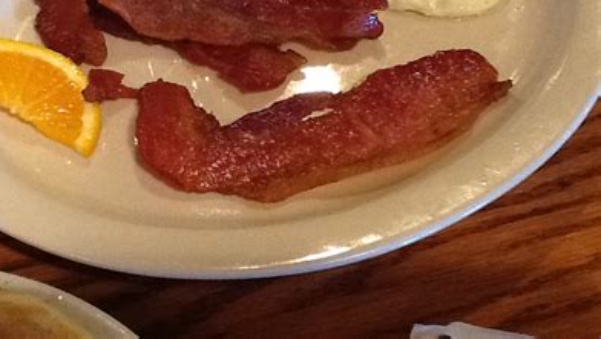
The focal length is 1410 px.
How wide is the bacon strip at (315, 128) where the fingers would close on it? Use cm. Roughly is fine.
4
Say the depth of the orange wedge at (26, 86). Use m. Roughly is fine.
0.58
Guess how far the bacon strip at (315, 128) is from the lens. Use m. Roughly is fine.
0.56
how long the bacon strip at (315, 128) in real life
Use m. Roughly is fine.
0.15
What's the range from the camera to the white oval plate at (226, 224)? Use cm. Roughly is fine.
54
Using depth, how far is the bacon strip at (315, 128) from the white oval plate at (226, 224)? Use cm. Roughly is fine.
5
